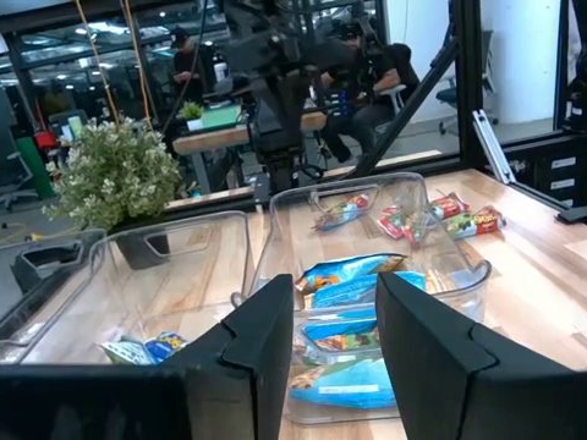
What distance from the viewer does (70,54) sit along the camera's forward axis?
11.402 feet

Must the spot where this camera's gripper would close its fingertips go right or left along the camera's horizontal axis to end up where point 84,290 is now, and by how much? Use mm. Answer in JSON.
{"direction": "left", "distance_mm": 220}

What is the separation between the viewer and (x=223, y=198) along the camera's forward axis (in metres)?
0.812

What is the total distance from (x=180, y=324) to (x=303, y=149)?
1.362ft

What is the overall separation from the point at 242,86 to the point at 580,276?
446mm

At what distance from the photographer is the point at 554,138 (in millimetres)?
750

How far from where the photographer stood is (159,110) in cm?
340.4

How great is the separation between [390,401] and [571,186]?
0.708 metres

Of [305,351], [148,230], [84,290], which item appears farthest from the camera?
[148,230]

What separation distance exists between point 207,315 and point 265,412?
0.398 meters

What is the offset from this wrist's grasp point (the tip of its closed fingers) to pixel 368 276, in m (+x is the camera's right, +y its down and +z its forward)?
(0.065, 0.038, 0.294)

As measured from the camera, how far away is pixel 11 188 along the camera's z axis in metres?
3.672

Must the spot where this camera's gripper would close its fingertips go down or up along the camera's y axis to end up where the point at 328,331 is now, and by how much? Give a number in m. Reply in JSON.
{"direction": "down", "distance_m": 0.078}

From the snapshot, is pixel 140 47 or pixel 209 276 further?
pixel 140 47

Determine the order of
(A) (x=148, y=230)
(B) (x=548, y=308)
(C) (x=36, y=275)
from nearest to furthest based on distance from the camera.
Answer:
1. (B) (x=548, y=308)
2. (A) (x=148, y=230)
3. (C) (x=36, y=275)

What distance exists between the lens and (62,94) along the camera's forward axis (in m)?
3.557

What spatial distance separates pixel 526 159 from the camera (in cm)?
74.8

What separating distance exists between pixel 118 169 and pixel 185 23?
3.307 meters

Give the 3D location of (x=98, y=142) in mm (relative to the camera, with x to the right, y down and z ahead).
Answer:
(-264, -105, 538)

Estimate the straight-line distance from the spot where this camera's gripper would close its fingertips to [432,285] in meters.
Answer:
0.290

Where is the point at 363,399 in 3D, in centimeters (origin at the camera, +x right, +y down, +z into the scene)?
(5.1, 13.0, 28.4)

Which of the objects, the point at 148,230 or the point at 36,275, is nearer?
the point at 148,230

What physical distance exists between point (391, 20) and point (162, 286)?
3705 mm

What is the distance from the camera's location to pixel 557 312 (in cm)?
34.3

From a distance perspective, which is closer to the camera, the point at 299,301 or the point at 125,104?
the point at 299,301

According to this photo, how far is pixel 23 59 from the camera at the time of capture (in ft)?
11.380

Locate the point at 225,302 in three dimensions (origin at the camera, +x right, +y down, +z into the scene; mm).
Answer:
(-80, 97, 467)
